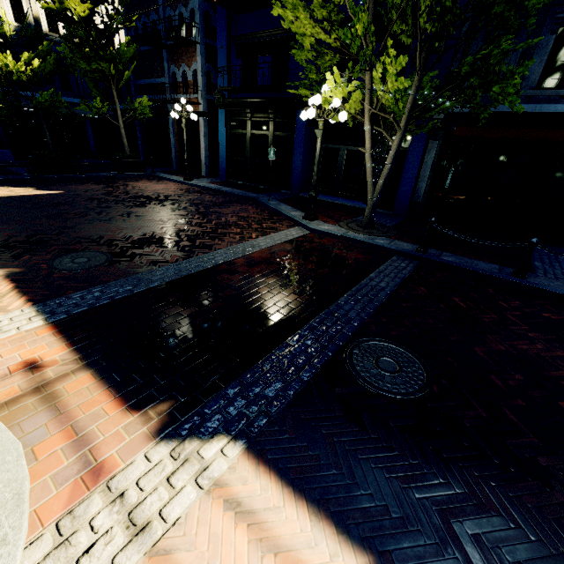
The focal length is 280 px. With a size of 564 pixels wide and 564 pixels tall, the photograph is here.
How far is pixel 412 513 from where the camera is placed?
6.81 feet

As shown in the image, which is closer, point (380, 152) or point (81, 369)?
point (81, 369)

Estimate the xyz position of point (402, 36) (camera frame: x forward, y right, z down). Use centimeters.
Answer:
(688, 294, -599)

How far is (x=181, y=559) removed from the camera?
1.75 m

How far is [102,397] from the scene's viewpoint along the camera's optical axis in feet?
8.97

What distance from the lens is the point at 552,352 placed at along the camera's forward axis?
157 inches

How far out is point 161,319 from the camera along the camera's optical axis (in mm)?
3951

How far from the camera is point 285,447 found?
8.03ft

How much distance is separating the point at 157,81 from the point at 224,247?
1707 centimetres

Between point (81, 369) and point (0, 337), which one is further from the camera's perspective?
point (0, 337)

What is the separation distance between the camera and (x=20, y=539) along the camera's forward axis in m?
1.73

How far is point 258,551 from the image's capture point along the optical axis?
5.96 ft

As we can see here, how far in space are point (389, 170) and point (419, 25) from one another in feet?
10.0

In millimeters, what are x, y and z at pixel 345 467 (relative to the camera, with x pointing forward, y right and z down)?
(2332, 528, 1534)

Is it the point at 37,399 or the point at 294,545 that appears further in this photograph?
the point at 37,399

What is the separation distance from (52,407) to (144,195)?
10.6 m

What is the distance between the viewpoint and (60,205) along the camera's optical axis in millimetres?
8961

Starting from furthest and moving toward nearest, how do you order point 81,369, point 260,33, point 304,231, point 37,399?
point 260,33 > point 304,231 > point 81,369 > point 37,399

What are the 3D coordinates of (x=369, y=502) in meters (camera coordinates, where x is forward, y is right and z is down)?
(2.11, 0.66, 1.65)

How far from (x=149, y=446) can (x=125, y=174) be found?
1632 centimetres

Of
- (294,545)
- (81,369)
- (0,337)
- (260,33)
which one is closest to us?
(294,545)

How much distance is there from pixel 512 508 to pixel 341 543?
54.8 inches

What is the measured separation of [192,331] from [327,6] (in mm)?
7505
